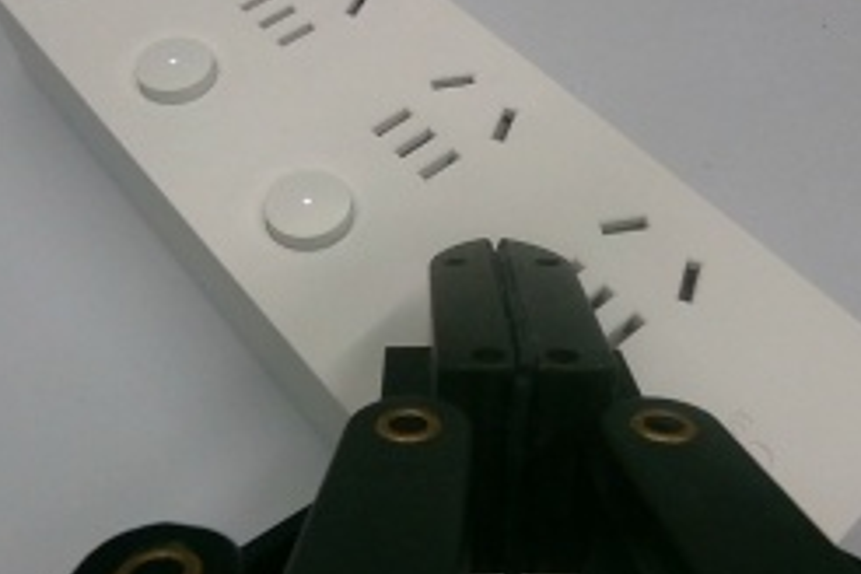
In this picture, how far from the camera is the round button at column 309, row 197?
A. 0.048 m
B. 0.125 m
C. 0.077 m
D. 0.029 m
B
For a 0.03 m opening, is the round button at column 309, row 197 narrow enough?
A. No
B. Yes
B
